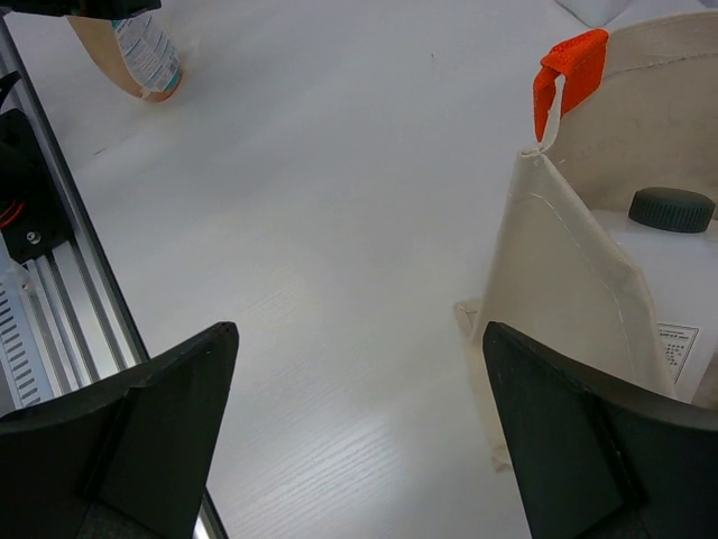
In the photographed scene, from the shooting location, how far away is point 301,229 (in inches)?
17.99

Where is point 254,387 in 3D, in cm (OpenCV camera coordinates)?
(-10.4, 10.8, 41.8)

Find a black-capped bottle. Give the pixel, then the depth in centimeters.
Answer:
(671, 210), 22.3 centimeters

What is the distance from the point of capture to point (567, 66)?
0.216m

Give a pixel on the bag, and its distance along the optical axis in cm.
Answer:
[583, 292], 20.1 cm

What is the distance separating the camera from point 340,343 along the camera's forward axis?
420mm

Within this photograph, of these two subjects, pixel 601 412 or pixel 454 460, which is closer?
pixel 601 412

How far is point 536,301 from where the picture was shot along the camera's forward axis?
24.6 centimetres

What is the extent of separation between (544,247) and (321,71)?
1.284 ft

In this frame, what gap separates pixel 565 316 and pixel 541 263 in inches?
1.16

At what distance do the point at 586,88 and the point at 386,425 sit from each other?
0.994 ft

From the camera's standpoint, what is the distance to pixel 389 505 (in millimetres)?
377

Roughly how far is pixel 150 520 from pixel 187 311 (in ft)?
1.248

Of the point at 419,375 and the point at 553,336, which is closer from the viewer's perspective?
the point at 553,336

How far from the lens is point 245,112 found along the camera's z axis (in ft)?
1.658

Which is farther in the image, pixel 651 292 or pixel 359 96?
pixel 359 96

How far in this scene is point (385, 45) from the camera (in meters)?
0.509

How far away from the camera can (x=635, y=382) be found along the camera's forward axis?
0.171m

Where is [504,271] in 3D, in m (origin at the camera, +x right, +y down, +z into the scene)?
(0.085, -0.002, 0.265)
